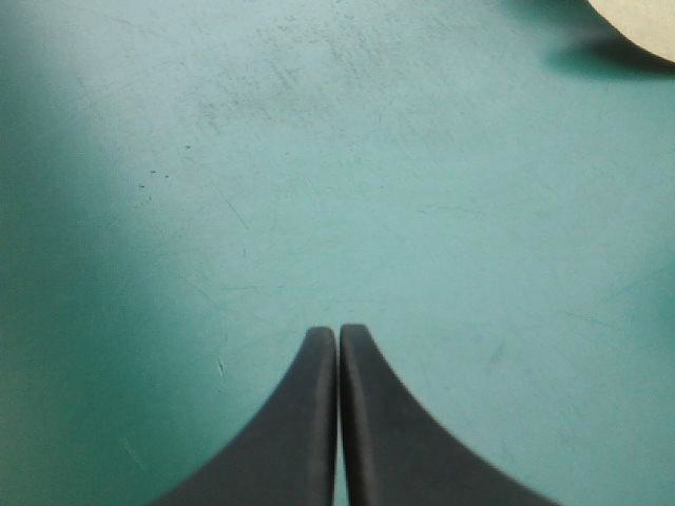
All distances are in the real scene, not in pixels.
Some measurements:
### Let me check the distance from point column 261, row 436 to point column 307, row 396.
approx 0.5 inches

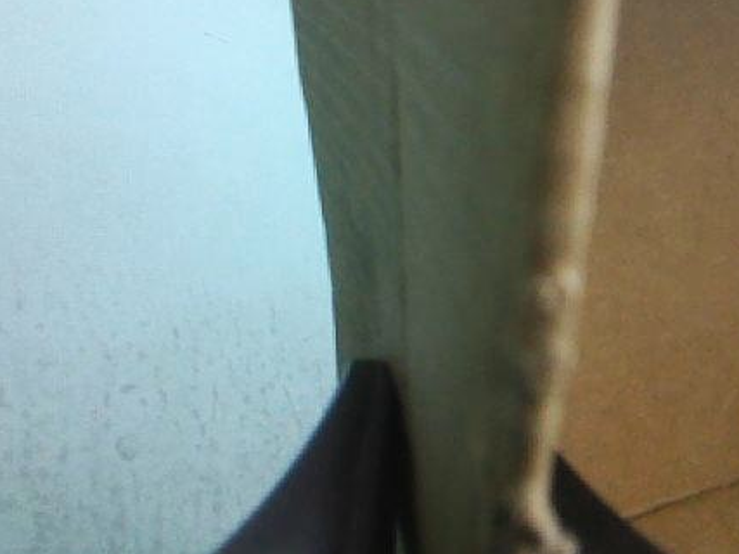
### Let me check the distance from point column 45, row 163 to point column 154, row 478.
approx 5.8 inches

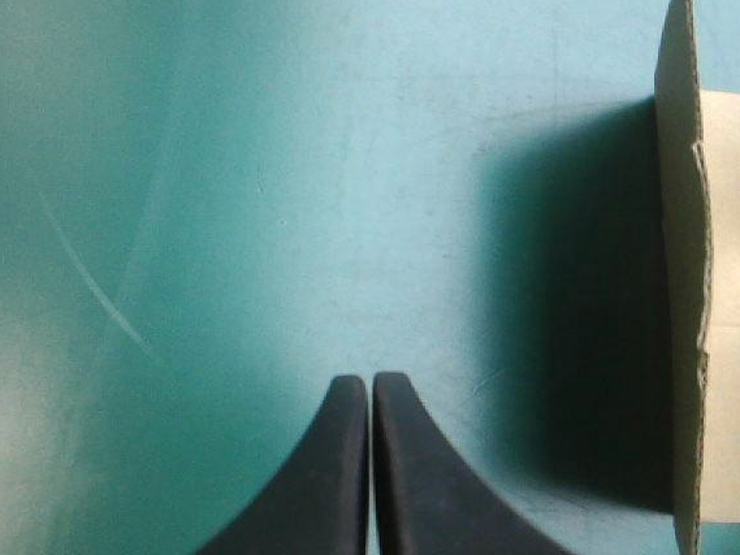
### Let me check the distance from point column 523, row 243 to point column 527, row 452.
approx 3.2 inches

